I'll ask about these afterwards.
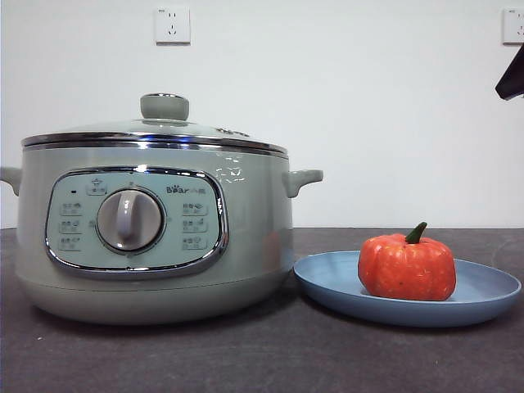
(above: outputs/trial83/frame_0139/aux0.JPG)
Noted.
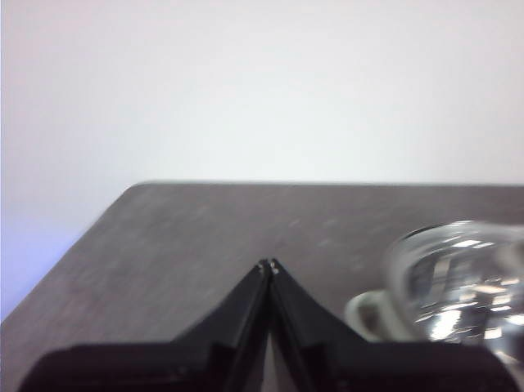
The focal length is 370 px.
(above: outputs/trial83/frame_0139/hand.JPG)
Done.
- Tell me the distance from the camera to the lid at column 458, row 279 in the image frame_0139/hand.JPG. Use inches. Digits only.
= 15.8
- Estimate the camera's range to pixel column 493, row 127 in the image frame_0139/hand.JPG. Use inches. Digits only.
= 31.3
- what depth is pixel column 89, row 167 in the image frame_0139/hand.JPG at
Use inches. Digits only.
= 32.8
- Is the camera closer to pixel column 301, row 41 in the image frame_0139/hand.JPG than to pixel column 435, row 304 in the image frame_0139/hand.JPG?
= No.
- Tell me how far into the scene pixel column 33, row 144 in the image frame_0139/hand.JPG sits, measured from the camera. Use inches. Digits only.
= 32.0
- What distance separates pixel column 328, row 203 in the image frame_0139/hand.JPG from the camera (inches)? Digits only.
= 31.3
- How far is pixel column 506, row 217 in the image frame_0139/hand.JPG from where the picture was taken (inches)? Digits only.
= 28.6
